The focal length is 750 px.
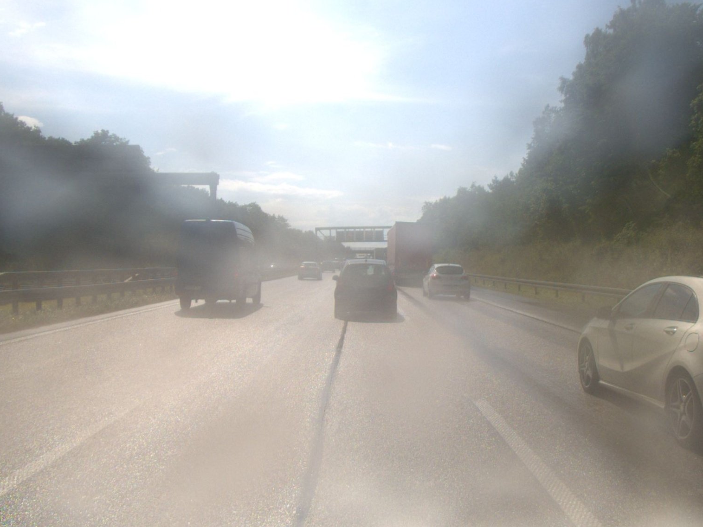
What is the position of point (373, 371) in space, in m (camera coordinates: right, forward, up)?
(0.32, 10.62, -1.45)

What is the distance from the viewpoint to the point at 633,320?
312 inches

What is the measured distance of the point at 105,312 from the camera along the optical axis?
21.6m

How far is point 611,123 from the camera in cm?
4322

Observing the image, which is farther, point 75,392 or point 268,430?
point 75,392

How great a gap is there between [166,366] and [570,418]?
238 inches

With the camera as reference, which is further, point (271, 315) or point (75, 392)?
point (271, 315)

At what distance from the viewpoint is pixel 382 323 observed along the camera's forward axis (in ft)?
63.0

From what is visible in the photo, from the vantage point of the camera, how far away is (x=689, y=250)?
96.7 ft

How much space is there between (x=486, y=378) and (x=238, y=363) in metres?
3.64

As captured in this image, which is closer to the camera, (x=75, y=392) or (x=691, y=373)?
(x=691, y=373)

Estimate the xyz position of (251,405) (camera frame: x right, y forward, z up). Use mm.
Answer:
(-1086, 8171, -1463)

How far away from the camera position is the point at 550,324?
19336mm

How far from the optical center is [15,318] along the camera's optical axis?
16.6m

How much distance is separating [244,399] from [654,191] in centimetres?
3644

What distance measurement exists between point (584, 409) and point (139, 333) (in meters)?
10.6

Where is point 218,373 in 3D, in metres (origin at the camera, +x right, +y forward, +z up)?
(-1.78, 10.14, -1.41)

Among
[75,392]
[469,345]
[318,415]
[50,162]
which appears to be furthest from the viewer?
[50,162]

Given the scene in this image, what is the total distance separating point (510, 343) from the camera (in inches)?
571

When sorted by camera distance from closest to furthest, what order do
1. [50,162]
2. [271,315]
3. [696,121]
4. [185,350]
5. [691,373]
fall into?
[691,373], [185,350], [271,315], [696,121], [50,162]

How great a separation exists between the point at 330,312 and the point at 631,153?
2742cm

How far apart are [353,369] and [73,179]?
41104 millimetres

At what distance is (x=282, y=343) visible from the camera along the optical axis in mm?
14271
